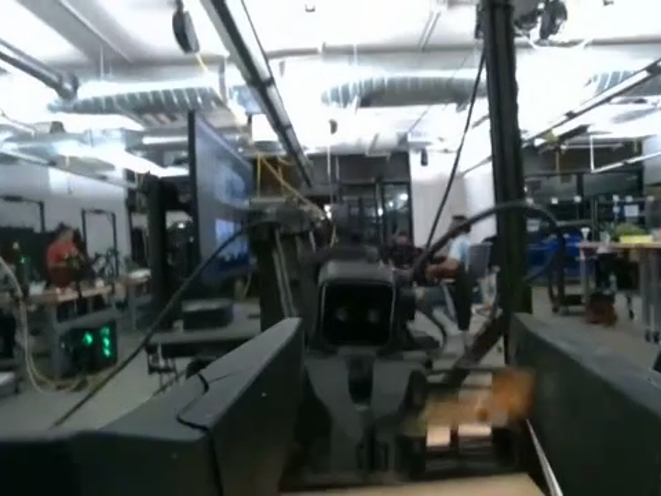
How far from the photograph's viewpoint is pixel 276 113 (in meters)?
4.183

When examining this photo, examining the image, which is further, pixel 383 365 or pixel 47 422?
pixel 47 422

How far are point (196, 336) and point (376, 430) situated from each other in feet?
3.341

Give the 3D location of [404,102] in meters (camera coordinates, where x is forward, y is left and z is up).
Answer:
(4.605, -0.773, 1.509)

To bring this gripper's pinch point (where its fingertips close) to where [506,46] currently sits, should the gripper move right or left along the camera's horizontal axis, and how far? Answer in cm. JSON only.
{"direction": "right", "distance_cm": 23.1}

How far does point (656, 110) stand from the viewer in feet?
15.147

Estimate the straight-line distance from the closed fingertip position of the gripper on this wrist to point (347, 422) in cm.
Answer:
14.1

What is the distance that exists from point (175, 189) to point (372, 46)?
10.849 feet

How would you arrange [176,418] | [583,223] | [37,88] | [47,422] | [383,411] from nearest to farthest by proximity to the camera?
[176,418] < [383,411] < [47,422] < [37,88] < [583,223]

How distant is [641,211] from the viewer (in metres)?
4.680

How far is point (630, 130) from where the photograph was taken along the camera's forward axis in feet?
15.524

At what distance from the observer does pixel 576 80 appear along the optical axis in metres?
4.045

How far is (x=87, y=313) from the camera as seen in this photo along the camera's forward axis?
188.18 inches

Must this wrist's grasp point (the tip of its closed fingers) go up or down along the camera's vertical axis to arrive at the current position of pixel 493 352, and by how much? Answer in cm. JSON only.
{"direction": "down", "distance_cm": 12.9}

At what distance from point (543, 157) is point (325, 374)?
543.3cm

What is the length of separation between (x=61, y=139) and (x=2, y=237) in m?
1.340

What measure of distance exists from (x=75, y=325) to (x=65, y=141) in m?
2.073

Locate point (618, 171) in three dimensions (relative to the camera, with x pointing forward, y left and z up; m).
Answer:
(4.783, -3.258, 0.863)

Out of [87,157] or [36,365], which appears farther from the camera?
[87,157]

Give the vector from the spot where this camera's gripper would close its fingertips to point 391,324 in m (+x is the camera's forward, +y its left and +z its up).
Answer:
(0.167, -0.020, -0.027)

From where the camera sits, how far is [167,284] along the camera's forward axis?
1190mm

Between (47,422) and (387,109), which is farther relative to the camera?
(387,109)

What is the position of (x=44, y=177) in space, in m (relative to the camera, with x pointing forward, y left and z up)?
(5.004, 3.061, 0.761)

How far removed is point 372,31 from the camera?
3777 millimetres

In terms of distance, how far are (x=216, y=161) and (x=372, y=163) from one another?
4.029 meters

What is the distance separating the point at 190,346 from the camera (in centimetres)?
116.6

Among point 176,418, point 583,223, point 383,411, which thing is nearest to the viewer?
point 176,418
